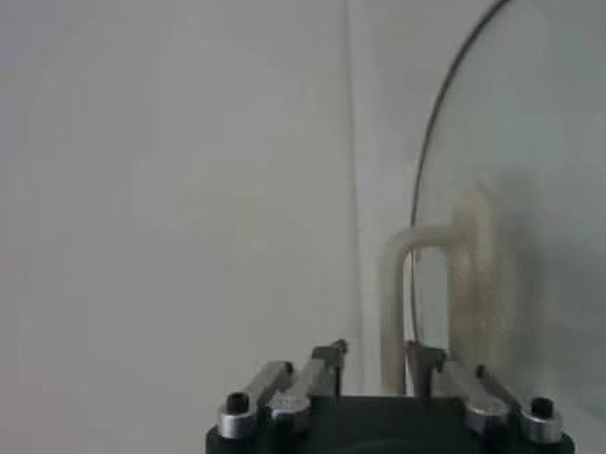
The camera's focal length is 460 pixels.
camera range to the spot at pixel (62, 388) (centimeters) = 51.6
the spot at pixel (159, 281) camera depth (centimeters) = 51.8
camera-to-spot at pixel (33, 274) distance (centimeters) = 51.2
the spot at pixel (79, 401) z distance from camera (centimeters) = 51.7
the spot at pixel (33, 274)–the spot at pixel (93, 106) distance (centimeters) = 18.6
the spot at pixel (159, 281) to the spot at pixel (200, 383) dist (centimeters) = 12.0
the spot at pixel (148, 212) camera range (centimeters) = 51.6
